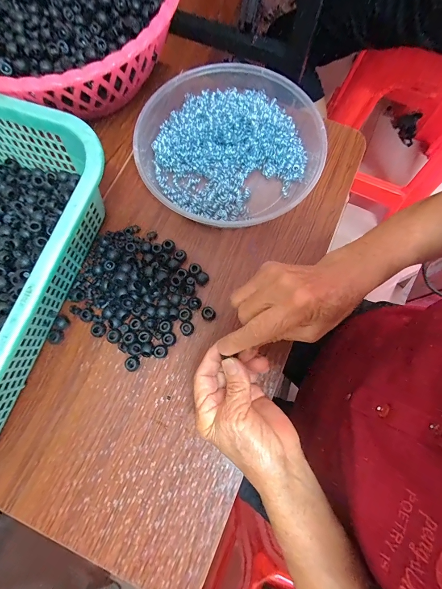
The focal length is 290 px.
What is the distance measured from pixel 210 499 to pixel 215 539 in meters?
0.033

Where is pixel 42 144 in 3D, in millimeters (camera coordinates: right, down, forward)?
(-196, -165, 314)

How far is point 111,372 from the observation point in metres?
0.323

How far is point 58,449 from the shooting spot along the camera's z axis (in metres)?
0.299

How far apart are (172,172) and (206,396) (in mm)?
276

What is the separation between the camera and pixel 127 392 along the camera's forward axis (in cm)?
31.6

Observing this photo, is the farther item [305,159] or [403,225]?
[305,159]

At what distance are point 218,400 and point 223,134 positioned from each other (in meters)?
0.308

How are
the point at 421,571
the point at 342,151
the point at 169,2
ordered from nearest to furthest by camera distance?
1. the point at 421,571
2. the point at 169,2
3. the point at 342,151

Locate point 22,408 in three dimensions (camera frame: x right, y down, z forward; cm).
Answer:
(-21.5, 12.3, 30.9)

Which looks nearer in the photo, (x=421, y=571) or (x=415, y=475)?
(x=421, y=571)

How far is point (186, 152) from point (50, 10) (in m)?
0.233

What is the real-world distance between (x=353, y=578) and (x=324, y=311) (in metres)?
0.220

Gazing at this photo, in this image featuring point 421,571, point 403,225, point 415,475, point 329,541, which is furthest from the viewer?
point 403,225

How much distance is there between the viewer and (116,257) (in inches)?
12.96

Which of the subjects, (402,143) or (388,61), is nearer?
(388,61)

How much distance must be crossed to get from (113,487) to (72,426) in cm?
7.5

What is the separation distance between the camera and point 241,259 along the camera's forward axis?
35.1 cm

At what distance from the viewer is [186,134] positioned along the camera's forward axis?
35.9 centimetres

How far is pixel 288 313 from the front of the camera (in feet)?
0.703

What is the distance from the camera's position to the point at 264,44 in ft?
1.598

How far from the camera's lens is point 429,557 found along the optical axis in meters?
0.179

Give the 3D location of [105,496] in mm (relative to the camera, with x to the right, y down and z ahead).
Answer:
(-117, 204, 289)
